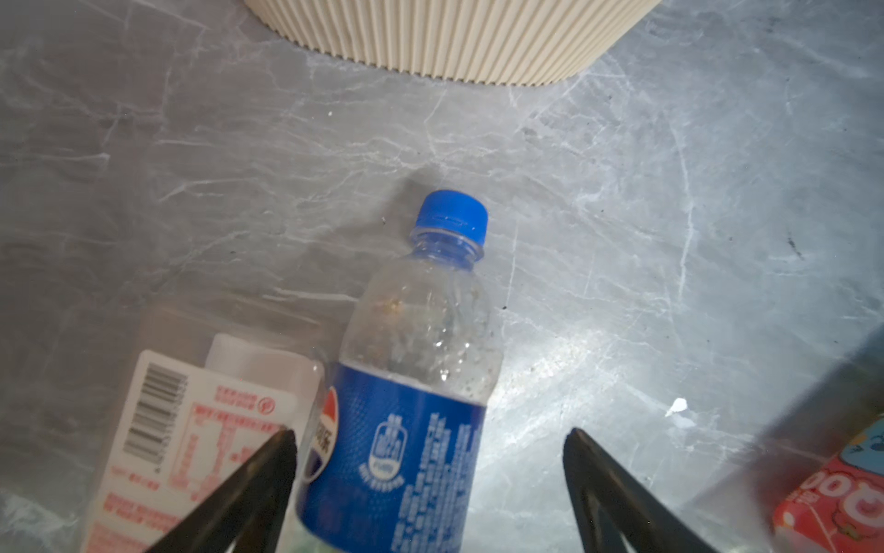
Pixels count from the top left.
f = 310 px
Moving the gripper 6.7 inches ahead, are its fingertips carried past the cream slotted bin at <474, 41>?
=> Yep.
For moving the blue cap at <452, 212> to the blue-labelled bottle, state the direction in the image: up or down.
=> Down.
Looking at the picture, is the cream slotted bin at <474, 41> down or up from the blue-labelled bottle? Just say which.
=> Up.
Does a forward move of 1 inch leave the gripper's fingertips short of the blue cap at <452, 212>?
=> Yep.
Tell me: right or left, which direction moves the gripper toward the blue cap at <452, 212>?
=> Right.
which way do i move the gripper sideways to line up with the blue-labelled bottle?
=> Left.
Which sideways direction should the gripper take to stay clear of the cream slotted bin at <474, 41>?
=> Left.
